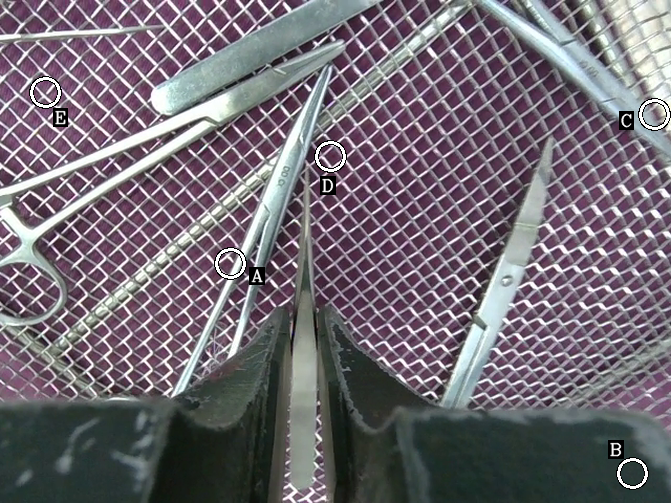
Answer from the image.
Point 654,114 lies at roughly six inches from the camera.
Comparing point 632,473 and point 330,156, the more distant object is point 330,156.
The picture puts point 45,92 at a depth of five inches.
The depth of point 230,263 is six inches.
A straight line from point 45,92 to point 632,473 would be six inches long.
